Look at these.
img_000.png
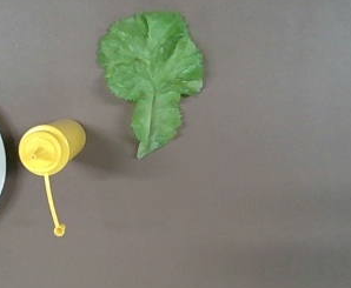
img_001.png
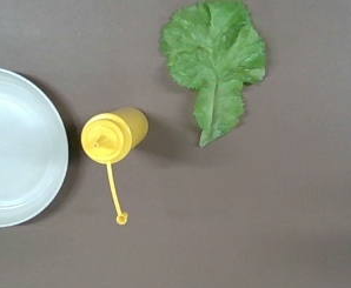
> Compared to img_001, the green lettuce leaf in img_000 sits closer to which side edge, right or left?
left
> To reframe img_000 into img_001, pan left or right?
left
